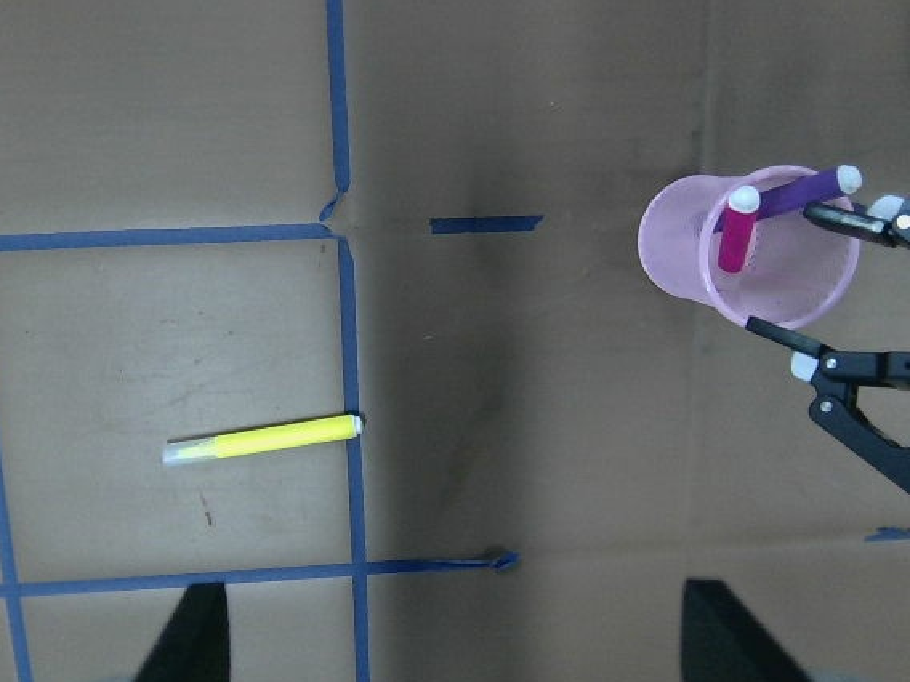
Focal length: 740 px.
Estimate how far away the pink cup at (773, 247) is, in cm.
42.2
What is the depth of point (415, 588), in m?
0.53
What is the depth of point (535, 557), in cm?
53.2
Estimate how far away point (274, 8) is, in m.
0.45
